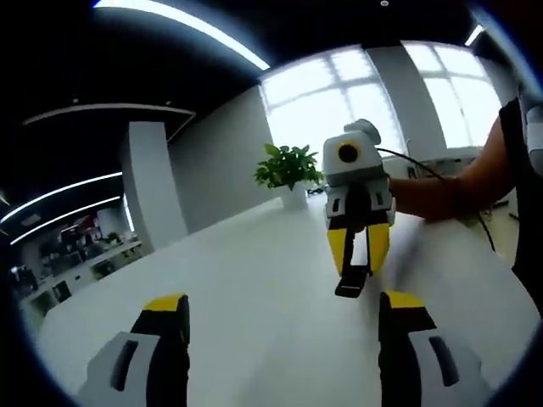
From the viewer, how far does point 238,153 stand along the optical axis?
8.665ft

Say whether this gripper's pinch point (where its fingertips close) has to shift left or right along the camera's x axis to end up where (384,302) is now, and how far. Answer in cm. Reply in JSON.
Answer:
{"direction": "right", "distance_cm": 6.2}

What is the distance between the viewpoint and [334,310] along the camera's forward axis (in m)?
0.168

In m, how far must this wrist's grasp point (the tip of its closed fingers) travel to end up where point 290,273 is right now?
0.164

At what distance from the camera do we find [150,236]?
1.901m

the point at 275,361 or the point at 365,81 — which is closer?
the point at 275,361

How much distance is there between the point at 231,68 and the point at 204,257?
8.959 ft

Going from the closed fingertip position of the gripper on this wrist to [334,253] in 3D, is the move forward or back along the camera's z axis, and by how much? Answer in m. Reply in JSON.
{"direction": "forward", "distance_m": 0.036}

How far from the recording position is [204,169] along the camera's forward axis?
2.970 metres

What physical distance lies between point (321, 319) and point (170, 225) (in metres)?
2.615

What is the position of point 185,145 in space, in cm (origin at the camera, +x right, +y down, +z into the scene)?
(-189.0, -136.5, 304.6)

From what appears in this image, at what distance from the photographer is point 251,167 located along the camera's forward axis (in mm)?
2616

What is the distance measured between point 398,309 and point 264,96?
9.662ft

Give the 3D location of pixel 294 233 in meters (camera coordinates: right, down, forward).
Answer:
(0.040, 0.053, 0.481)

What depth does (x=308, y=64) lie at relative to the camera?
1.933 meters

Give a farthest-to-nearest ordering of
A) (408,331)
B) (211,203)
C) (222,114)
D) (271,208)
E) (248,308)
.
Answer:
(211,203), (222,114), (271,208), (248,308), (408,331)

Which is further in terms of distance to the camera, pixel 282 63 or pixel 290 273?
pixel 282 63

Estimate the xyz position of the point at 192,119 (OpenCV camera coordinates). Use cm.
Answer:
(-166.7, -179.6, 277.1)

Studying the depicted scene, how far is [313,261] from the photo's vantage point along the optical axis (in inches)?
11.76

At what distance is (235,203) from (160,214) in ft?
4.007

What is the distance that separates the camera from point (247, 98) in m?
2.380

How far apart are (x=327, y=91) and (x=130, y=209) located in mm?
3247

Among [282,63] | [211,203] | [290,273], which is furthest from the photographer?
[211,203]

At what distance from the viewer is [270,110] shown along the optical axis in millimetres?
2390

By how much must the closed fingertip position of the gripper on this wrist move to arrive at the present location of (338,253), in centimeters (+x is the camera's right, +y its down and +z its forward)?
(5.6, -1.3, 3.4)

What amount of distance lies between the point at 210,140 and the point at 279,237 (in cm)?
292.6

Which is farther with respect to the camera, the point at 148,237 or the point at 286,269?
the point at 148,237
